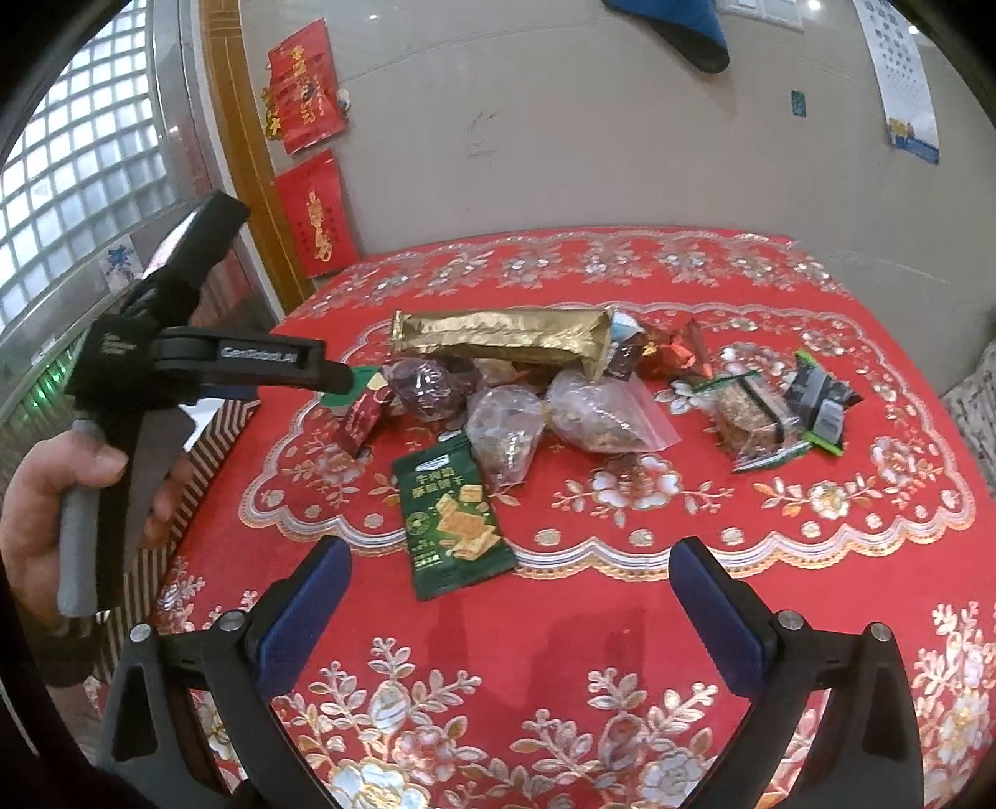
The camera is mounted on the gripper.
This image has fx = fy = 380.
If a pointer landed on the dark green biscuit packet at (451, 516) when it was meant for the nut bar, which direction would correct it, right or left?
right
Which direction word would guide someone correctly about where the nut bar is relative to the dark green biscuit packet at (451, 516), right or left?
right
